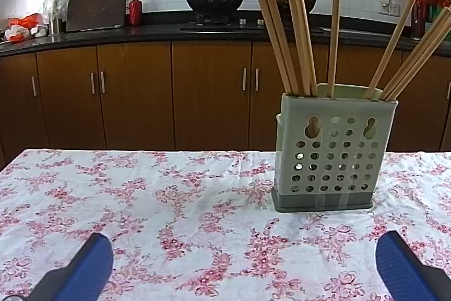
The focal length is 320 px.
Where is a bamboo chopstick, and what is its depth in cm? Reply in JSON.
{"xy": [269, 24], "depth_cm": 27.0}
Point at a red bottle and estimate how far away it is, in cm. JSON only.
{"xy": [135, 8], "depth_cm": 179.8}
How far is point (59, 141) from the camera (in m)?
1.596
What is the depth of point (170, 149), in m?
1.650
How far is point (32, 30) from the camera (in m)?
1.751
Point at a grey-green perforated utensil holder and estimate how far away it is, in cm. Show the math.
Position in the image: (330, 168)
Endpoints: (330, 210), (339, 85)
Apparent size = √((339 − 330)² + (210 − 85)²) = 125 px
Physical size ≈ 15.6 cm
Distance from the camera = focal length × physical size / apparent size = 320 × 15.6 / 125 = 39.9 cm
